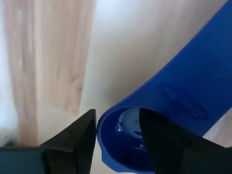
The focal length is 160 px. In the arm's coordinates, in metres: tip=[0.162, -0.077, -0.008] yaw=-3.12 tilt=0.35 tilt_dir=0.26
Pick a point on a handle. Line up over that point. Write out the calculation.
Handle: at (203, 68)
Spot straight below the gripper: (117, 116)
Offset right in the image ≈ 0.043 m
Offset up in the image ≈ 0.040 m
Image right, in the arm's axes = (cos(yaw), sin(yaw)) = (cos(-3.12), sin(-3.12)) = (-1.000, -0.022)
Image up, in the arm's axes = (-sin(yaw), cos(yaw)) = (0.022, -1.000)
Move = offset right * image right + offset up * image up = 0.043 * (-1.000, -0.022) + 0.040 * (0.022, -1.000) = (-0.042, -0.041) m
New position = tip + move = (0.162, -0.077) + (-0.042, -0.041) = (0.120, -0.118) m
Length of the move = sqrt((-0.042)^2 + (-0.041)^2) = 0.059 m
Lined up before the move (within 0.02 m)? 0.059 >= 0.02, so no
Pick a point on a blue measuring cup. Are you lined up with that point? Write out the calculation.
Blue measuring cup: at (179, 82)
Spot straight below the gripper: (117, 116)
Offset right in the image ≈ 0.034 m
Offset up in the image ≈ 0.032 m
Image right, in the arm's axes = (cos(yaw), sin(yaw)) = (cos(-3.12), sin(-3.12)) = (-1.000, -0.022)
Image up, in the arm's axes = (-sin(yaw), cos(yaw)) = (0.022, -1.000)
Move = offset right * image right + offset up * image up = 0.034 * (-1.000, -0.022) + 0.032 * (0.022, -1.000) = (-0.033, -0.033) m
New position = tip + move = (0.162, -0.077) + (-0.033, -0.033) = (0.129, -0.110) m
Length of the move = sqrt((-0.033)^2 + (-0.033)^2) = 0.047 m
Lined up (within 0.02 m)? 0.047 >= 0.02, so no
